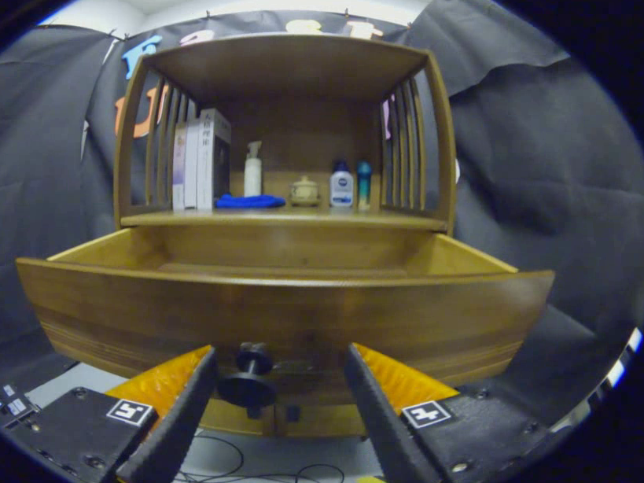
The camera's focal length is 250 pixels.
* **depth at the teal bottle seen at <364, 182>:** 0.664 m
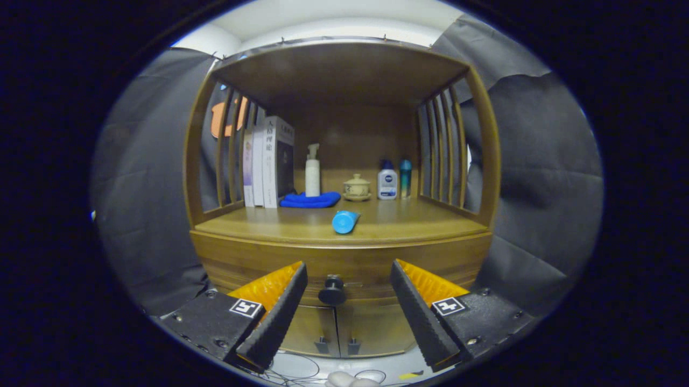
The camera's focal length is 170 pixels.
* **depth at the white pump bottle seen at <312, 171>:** 0.556 m
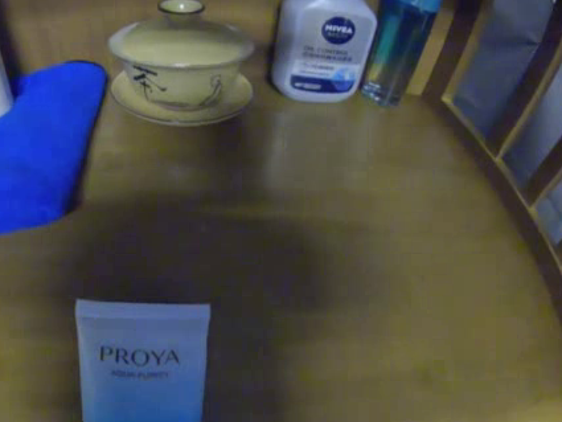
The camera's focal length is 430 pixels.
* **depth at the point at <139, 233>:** 0.190 m
